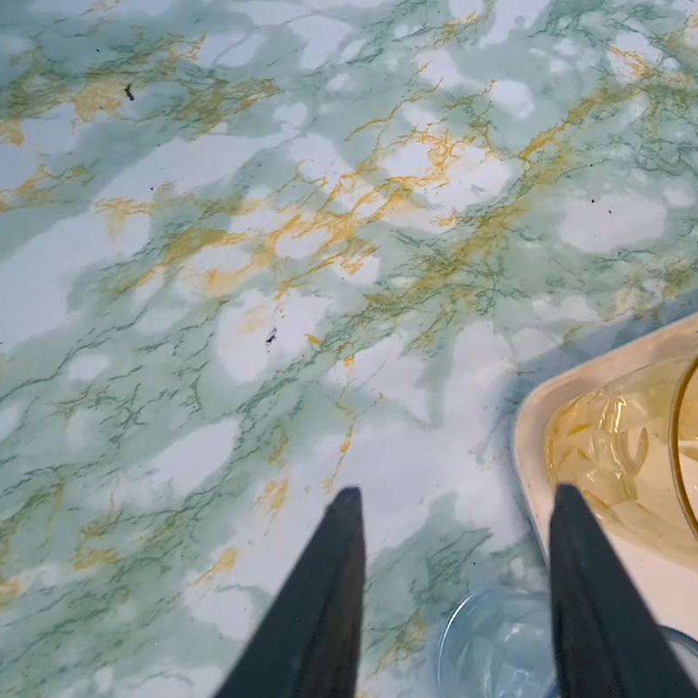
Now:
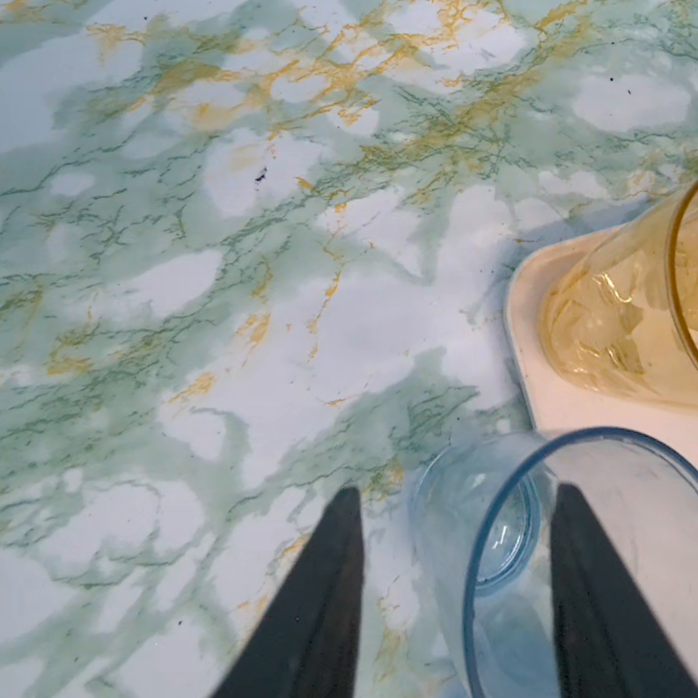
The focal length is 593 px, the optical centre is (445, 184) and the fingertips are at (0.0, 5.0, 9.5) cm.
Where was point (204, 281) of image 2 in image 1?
[222, 452]
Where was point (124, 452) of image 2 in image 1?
[153, 643]
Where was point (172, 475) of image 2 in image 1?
[202, 661]
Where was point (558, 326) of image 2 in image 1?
[564, 468]
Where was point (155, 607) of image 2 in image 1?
out of view
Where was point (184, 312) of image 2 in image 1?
[204, 488]
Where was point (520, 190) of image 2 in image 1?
[516, 321]
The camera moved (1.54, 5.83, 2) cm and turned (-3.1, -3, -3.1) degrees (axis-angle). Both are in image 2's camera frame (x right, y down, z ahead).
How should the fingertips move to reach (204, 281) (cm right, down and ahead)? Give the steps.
Same point in image 1: (222, 452)
Lens distortion: small, but non-square pixels can throw off triangulation
Depth by eye: about 28.3 cm
Right of the camera: about -11.5 cm
Down from the camera: about 4.3 cm
From the fingertips = (right, down, depth) - fingertips = (-11.5, 4.3, 28.3) - (0.0, 5.0, 9.5) = (-11.5, -0.7, 18.8) cm
Is that point where the fingertips would close? no
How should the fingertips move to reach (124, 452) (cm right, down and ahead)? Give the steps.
Same point in image 1: (153, 643)
Lens distortion: small, but non-square pixels can throw off triangulation
Depth by eye: about 25.5 cm
Right of the camera: about -13.9 cm
Down from the camera: about 10.9 cm
From the fingertips = (right, down, depth) - fingertips = (-13.9, 10.9, 25.5) - (0.0, 5.0, 9.5) = (-13.9, 5.9, 16.0) cm
Is that point where the fingertips would close? no
